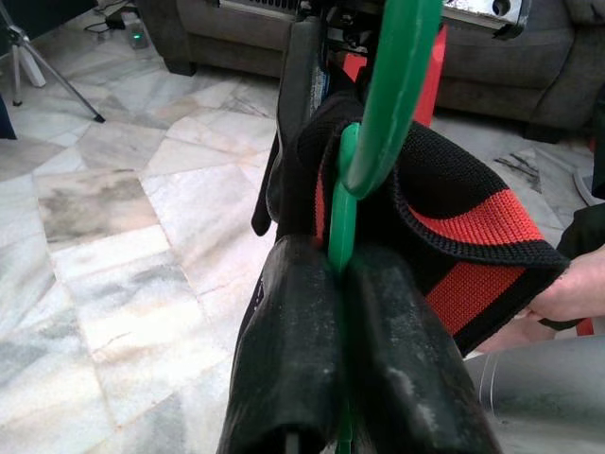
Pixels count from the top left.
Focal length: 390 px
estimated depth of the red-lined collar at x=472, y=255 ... 9.0 cm
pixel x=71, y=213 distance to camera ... 115.8 cm
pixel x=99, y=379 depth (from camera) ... 84.5 cm
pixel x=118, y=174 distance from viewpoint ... 127.4 cm
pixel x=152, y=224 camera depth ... 113.5 cm
